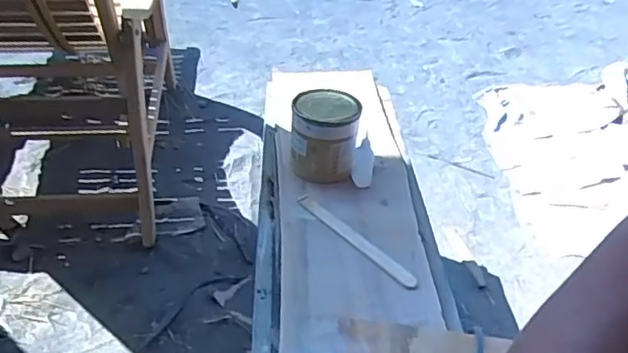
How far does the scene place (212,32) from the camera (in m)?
2.082

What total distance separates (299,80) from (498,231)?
0.651 m

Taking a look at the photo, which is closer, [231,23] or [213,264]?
[213,264]

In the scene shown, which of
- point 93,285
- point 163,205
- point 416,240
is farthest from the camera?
point 163,205

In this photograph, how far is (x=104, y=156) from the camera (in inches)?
59.46

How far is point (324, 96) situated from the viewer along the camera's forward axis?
0.875 metres

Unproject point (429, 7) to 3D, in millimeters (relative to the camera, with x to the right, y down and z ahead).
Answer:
(440, -643, 2255)

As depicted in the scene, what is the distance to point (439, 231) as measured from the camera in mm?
1413

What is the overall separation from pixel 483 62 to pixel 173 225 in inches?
46.65

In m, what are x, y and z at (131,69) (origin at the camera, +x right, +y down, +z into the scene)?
(-0.370, -0.217, 1.198)

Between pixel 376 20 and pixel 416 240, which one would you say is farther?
pixel 376 20

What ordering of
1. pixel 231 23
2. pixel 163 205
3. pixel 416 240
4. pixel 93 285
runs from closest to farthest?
1. pixel 416 240
2. pixel 93 285
3. pixel 163 205
4. pixel 231 23

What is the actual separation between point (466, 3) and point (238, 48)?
925 millimetres

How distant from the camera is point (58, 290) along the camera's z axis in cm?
124.0

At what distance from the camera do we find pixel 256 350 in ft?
2.254

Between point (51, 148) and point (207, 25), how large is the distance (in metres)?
0.807

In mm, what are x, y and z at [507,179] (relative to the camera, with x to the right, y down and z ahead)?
(507, 7, 1555)

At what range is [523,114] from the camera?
1758 mm

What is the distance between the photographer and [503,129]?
1.709 m

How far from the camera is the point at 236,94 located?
1.808 m

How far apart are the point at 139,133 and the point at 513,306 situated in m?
0.901

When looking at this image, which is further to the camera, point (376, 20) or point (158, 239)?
point (376, 20)

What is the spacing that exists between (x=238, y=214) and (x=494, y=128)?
79.5 cm
